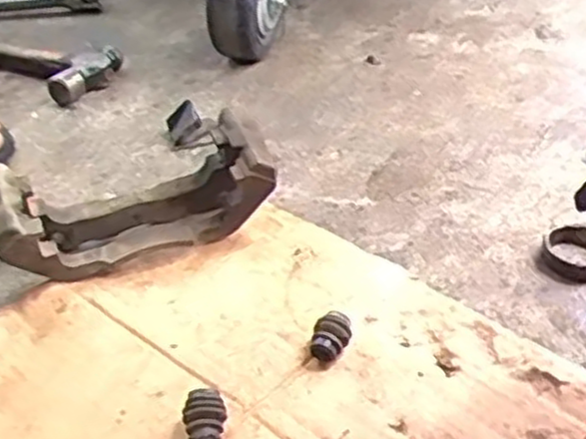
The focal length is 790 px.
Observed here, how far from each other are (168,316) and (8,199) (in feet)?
0.410

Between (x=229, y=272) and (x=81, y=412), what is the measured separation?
0.144 m

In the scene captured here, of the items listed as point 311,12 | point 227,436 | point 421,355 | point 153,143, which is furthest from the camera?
point 311,12

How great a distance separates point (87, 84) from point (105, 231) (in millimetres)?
234

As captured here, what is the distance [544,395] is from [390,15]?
0.581m

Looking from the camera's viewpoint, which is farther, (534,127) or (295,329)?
(534,127)

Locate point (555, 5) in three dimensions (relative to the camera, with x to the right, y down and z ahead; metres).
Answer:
(0.318, -0.259, 0.946)

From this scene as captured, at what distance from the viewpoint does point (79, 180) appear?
0.658 m

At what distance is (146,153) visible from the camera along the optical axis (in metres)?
0.684

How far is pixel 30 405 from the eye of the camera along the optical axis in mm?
452

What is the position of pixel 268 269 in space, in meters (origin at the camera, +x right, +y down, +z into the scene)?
(-0.017, 0.035, 0.548)

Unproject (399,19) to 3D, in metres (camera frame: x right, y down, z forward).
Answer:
(0.125, -0.233, 0.917)

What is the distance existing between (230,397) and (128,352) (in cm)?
7.5

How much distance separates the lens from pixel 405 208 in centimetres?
62.1

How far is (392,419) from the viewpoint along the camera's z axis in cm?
44.1

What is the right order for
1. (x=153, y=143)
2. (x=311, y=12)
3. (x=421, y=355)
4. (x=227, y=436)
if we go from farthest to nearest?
(x=311, y=12) > (x=153, y=143) > (x=421, y=355) > (x=227, y=436)

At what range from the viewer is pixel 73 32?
0.885m

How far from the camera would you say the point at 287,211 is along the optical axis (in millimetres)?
615

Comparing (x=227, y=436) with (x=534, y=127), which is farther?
(x=534, y=127)

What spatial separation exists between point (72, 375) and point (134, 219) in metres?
0.143

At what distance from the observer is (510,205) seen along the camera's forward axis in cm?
62.2

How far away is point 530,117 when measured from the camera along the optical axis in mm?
733

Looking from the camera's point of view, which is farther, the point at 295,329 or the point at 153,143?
the point at 153,143
